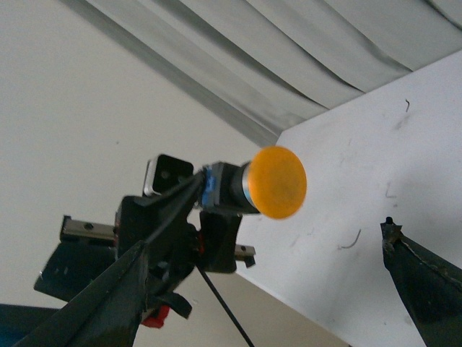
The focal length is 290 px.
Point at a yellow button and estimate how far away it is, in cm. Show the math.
Pixel: (276, 176)
Edge pixels: (268, 147), (285, 217)
Apparent size = √((285 − 268)² + (217 − 147)²) = 72 px
Actual size ≈ 3.6 cm
Depth = focal length × actual size ÷ apparent size = 290 × 3.6 ÷ 72 = 14.5 cm
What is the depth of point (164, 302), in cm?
24.9
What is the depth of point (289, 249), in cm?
59.0
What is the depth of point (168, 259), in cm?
22.8
